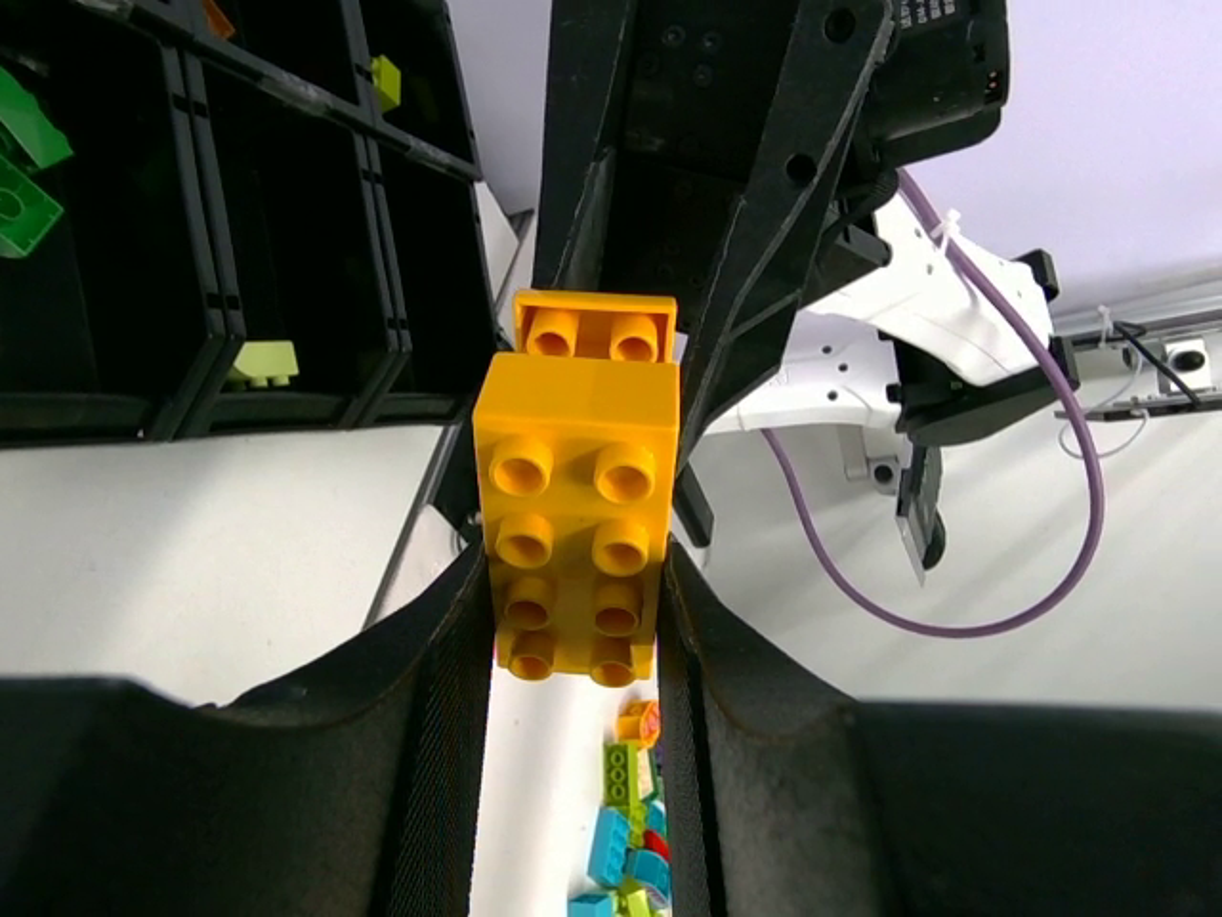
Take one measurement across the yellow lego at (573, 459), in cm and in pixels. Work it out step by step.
Real span ≈ 7.4 cm
Edge pixels: (562, 670), (582, 294)
Span in pixels = √((582 − 562)² + (670 − 294)²) = 377 px
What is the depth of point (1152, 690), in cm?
157.7
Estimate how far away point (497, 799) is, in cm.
61.1
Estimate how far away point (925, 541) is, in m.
0.952
